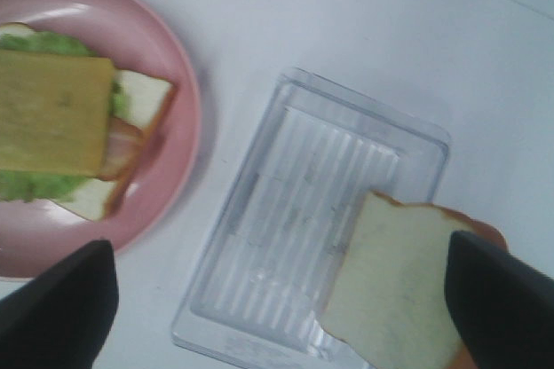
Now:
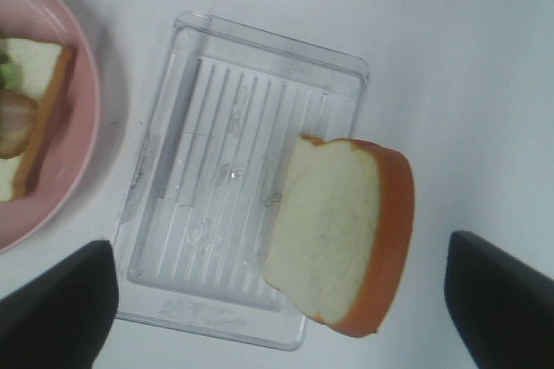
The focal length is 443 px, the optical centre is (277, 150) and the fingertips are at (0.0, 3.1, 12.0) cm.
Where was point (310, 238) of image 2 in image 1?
[388, 295]
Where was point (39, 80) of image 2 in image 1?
[145, 111]
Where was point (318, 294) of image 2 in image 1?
[399, 353]
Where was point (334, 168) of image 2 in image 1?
[420, 231]
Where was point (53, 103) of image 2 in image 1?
[151, 134]
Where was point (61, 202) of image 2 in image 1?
[148, 228]
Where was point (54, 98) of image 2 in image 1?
[152, 130]
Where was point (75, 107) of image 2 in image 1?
[167, 140]
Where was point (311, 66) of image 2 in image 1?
[393, 130]
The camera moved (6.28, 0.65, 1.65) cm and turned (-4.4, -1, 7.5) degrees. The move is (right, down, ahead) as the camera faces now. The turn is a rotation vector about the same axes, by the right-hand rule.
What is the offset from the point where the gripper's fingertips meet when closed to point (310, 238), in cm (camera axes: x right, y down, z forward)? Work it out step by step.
Same point in image 1: (388, 295)
Lens distortion: small
Without the rotation = (388, 295) rotated by (4.4, 1, -7.5) degrees = (409, 243)
Shift in x = 409 - 310 = 99 px
Pixels from centre = 409 - 277 = 132 px
Depth = (focal length × move right - pixels from centre × move ahead) / shift = (443 × 6.28 - 132 × 1.65) / 99 = (2782.04 - 217.8) / 99 = 2564.24 / 99 = 25.9 cm
Right of the camera = (x - centre x) × depth / focal length = (310 - 277) × 25.9 / 443 = 1.9 cm
Down from the camera = (y - centre y) × depth / focal length = (238 - 150) × 25.9 / 443 = 5.1 cm
Offset = (right, down, depth) - fingertips = (1.9, 5.1, 25.9) - (0.0, 3.1, 12.0) = (1.9, 2.0, 13.9) cm
Would closing now pinch that exact spot? no
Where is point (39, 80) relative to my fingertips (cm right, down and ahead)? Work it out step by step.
Same point in image 1: (145, 111)
Lens distortion: small
Without the rotation = (145, 111) rotated by (4.4, 1, -7.5) degrees = (146, 94)
Shift in x = 146 - 39 = 107 px
Pixels from centre = 146 - 277 = -131 px
Depth = (focal length × move right - pixels from centre × move ahead) / shift = (443 × 6.28 - (-131) × 1.65) / 107 = (2782.04 - (-216.15)) / 107 = 2998.19 / 107 = 28.0 cm
Right of the camera = (x - centre x) × depth / focal length = (39 - 277) × 28.0 / 443 = -15.0 cm
Down from the camera = (y - centre y) × depth / focal length = (80 - 150) × 28.0 / 443 = -4.4 cm
Offset = (right, down, depth) - fingertips = (-15.0, -4.4, 28.0) - (0.0, 3.1, 12.0) = (-15.0, -7.5, 16.0) cm
Would closing now pinch that exact spot? no
